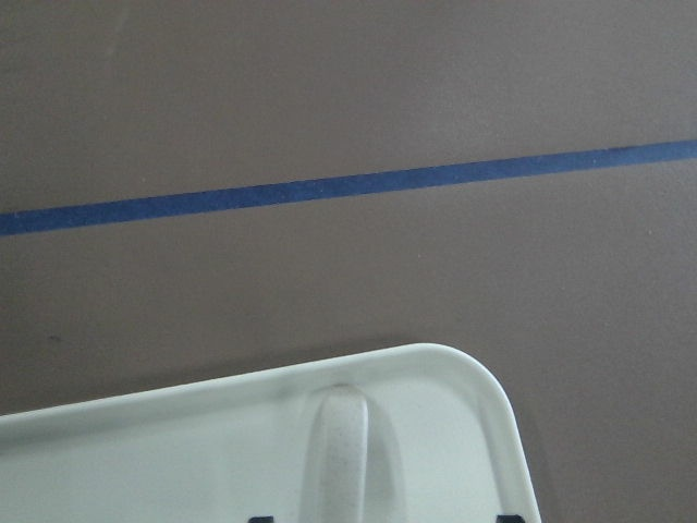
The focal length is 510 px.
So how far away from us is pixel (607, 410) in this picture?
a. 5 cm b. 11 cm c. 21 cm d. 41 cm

c

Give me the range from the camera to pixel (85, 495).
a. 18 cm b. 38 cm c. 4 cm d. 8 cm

a

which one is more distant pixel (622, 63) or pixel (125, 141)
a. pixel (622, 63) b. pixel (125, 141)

a

